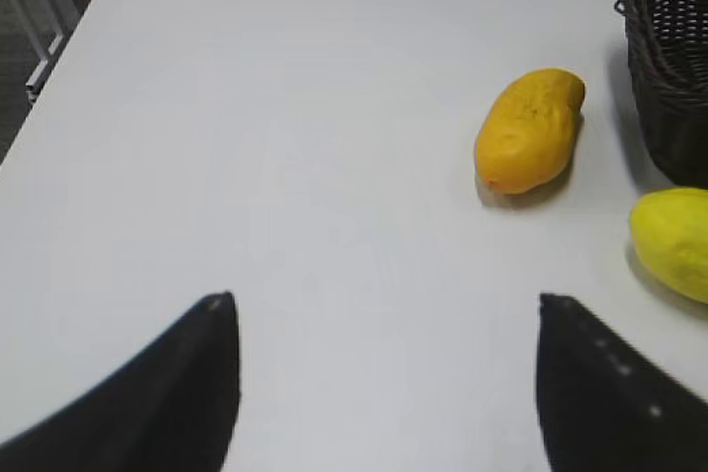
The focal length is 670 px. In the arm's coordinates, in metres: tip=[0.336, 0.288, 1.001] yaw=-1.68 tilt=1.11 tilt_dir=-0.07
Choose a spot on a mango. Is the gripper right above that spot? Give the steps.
Mango: at (531, 128)
Spot straight below the gripper: below the picture
Gap right in the picture ~ 0.084 m
Gap up in the picture ~ 0.261 m
Picture right, in the arm's axes = (cos(yaw), sin(yaw)) = (cos(-1.68), sin(-1.68)) = (-0.109, -0.994)
Picture up, in the arm's axes = (-sin(yaw), cos(yaw)) = (0.994, -0.109)
Move = gap right * picture right + gap up * picture up = 0.084 * (-0.109, -0.994) + 0.261 * (0.994, -0.109) = (0.250, -0.112) m
Target = tip + move = (0.336, 0.288) + (0.250, -0.112) = (0.586, 0.176) m
Length of the move = sqrt(0.250**2 + (-0.112)**2) = 0.274 m
Lined up (within 0.02 m)? 0.274 >= 0.02, so no
